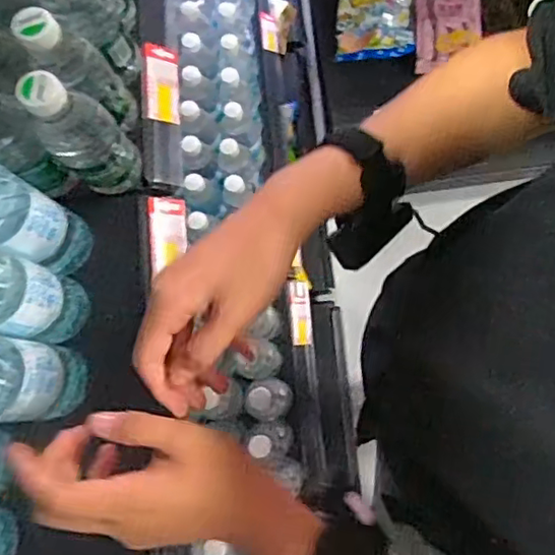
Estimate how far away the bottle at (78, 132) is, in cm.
55.1
